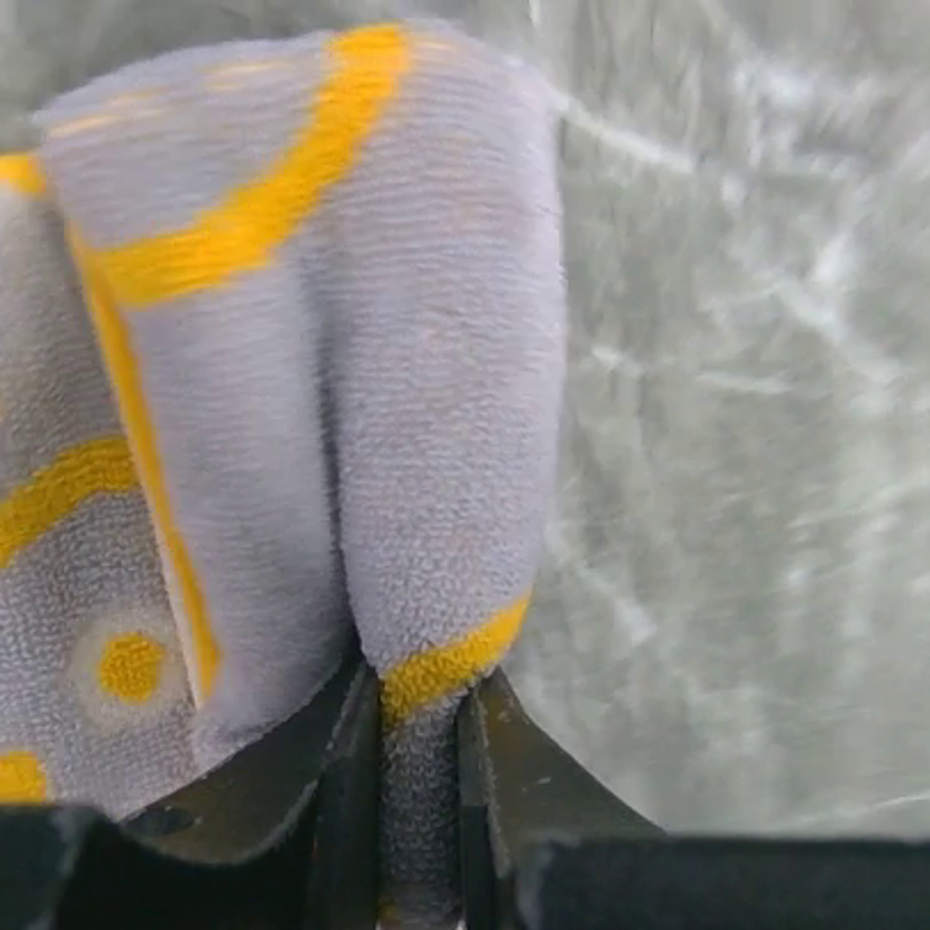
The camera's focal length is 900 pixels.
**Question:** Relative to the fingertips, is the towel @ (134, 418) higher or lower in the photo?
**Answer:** The towel @ (134, 418) is higher in the photo.

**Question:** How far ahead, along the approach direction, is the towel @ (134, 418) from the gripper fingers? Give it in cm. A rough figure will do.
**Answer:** 1 centimeter.

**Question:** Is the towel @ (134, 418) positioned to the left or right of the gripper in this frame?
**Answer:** Left.

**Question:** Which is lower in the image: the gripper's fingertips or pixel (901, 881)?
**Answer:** Pixel (901, 881) is lower in the image.

